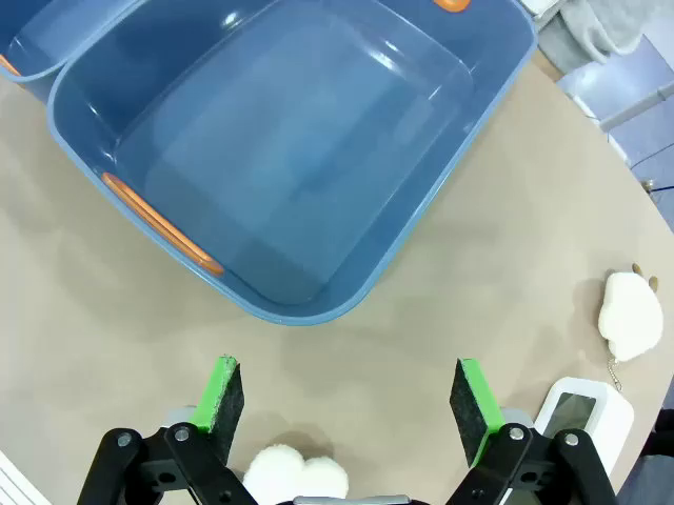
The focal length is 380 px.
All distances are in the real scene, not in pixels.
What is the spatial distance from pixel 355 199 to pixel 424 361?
0.411 feet

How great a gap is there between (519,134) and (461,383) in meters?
0.263

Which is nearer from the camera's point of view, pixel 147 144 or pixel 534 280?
pixel 147 144

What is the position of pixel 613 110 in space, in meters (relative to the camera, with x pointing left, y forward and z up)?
(-1.294, 1.369, 0.703)

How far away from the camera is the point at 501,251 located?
285 millimetres

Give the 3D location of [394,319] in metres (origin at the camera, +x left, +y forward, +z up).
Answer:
(-0.039, 0.264, -0.041)

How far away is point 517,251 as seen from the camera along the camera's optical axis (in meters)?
0.288

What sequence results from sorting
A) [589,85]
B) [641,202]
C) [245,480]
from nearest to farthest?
1. [245,480]
2. [641,202]
3. [589,85]

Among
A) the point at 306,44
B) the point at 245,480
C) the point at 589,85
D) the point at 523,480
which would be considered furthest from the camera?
the point at 589,85

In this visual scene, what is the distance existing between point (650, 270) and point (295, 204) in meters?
0.378

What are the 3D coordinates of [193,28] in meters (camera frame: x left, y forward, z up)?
(0.101, 0.219, 0.161)

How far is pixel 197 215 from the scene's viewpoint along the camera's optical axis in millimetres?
242

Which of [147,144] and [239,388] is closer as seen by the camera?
[239,388]

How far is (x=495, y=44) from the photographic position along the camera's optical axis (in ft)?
0.817

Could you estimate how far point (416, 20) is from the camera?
0.935ft

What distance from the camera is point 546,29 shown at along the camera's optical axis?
1.179 feet

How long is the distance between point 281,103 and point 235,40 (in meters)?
0.071

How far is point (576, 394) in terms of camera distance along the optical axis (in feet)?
0.810

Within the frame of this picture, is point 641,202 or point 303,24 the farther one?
point 641,202

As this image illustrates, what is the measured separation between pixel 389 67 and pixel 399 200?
0.126 m

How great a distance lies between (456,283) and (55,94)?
0.947ft

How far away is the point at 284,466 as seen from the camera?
207 mm

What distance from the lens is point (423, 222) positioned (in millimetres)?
276
